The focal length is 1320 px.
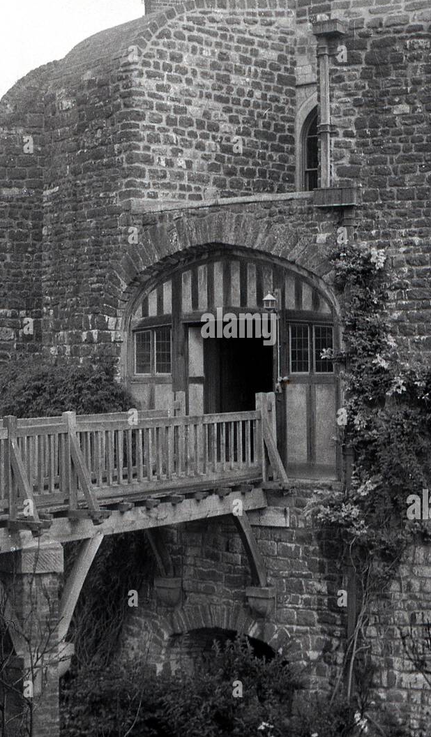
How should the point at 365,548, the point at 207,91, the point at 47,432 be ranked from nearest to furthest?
the point at 47,432, the point at 365,548, the point at 207,91

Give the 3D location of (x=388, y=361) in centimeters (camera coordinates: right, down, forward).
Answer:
(220, -8, 1675)

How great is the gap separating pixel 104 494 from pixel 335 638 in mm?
4145

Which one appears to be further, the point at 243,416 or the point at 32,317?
the point at 32,317

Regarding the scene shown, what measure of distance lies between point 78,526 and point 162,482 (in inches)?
71.0

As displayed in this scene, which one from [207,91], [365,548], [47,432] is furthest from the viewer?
[207,91]

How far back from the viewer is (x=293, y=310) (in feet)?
58.2

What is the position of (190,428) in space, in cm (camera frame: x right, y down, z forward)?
(-31, 73, 1614)

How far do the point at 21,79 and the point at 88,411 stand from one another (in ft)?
20.4

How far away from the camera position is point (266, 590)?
17.3 m

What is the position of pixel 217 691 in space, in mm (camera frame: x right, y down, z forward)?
(30, 3896, 15959)

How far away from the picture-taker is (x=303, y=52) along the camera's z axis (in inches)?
820

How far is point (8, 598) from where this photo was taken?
13.6 meters

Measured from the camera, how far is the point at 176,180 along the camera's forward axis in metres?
19.5

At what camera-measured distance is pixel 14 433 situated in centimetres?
1330

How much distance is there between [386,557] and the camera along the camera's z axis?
16607 mm

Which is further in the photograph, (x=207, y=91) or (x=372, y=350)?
(x=207, y=91)

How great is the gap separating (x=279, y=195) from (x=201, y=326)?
245 centimetres

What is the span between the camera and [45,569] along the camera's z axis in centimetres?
1341

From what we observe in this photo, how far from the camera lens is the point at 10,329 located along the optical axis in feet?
71.0

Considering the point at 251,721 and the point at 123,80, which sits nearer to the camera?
the point at 251,721

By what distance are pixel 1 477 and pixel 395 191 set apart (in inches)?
259

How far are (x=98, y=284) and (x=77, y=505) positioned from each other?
19.1 feet
